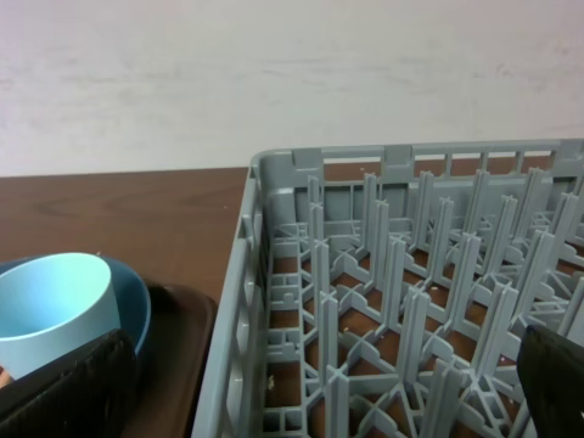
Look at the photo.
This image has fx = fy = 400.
If the camera were level and pointing due north, would the brown tray @ column 181, row 308 be toward the west or east?
=> west
As a diptych made by cutting this image in two, which panel shows the part of the brown tray @ column 181, row 308, left or right?
=> left
